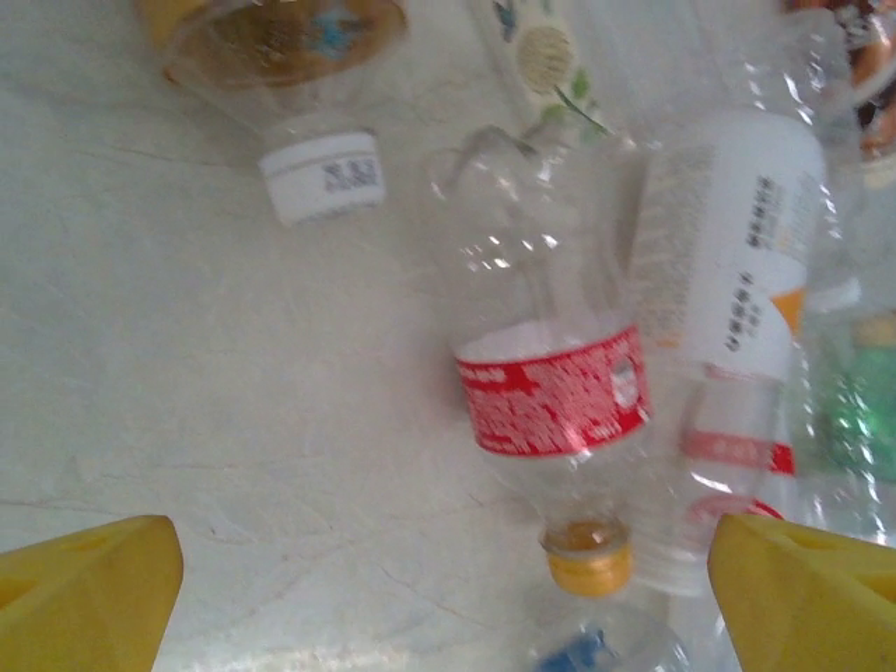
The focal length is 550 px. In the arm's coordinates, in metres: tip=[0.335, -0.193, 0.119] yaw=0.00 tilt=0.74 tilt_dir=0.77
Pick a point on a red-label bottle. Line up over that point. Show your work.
Red-label bottle: pixel (555, 408)
Spot straight below the gripper: (275, 460)
Gap right in the image ~ 0.065 m
Gap up in the image ~ 0.017 m
Image right, in the arm's axes = (cos(yaw), sin(yaw)) = (cos(0.00), sin(0.00)) = (1.000, 0.000)
Image up, in the arm's axes = (-sin(yaw), cos(yaw)) = (0.000, 1.000)
Move = gap right * image right + gap up * image up = 0.065 * (1.000, 0.000) + 0.017 * (0.000, 1.000) = (0.065, 0.017) m
Goal = tip + move = (0.335, -0.193) + (0.065, 0.017) = (0.400, -0.176) m
Length of the move = sqrt(0.065**2 + 0.017**2) = 0.067 m
Lined up before the move (within 0.02 m)? 0.067 >= 0.02, so no
